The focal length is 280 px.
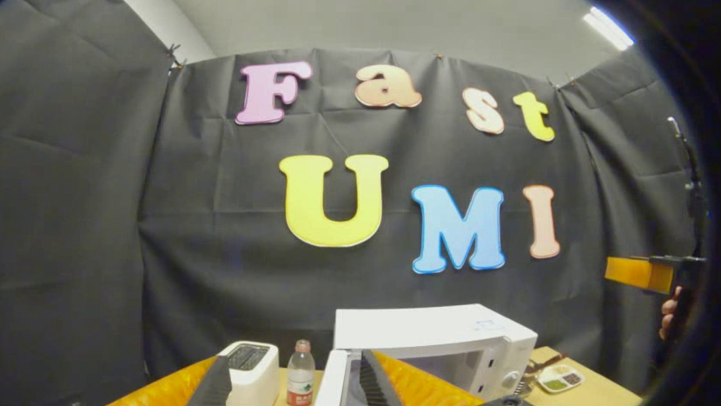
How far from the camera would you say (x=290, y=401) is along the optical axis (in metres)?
0.471

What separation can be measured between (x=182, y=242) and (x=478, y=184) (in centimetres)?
106.3

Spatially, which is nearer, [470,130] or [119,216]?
[119,216]

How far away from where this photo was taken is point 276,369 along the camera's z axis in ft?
1.748

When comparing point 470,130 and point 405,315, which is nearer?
point 405,315

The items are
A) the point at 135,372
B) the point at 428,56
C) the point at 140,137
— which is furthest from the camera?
the point at 428,56

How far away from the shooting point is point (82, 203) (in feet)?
1.592

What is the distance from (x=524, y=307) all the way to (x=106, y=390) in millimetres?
1484

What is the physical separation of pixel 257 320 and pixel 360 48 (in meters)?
1.358

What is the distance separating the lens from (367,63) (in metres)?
1.105

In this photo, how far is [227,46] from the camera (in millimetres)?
2294

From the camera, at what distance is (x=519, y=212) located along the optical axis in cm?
97.2

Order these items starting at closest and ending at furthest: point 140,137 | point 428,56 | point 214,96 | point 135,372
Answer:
point 135,372 < point 140,137 < point 214,96 < point 428,56

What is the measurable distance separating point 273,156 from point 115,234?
1.990 ft

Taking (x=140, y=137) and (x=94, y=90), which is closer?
(x=94, y=90)

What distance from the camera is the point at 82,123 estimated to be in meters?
0.479

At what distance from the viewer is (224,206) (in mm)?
822

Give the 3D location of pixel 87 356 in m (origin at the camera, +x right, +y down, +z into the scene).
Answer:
(-0.725, 0.474, 0.358)

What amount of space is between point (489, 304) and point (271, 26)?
9.542ft

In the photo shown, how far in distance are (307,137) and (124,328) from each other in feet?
3.186

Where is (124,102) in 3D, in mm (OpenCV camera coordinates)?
(-786, -451, 658)

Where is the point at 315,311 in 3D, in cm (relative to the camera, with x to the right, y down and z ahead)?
(-12.6, 37.6, 78.1)

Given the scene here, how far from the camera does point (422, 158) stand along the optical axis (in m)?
0.981
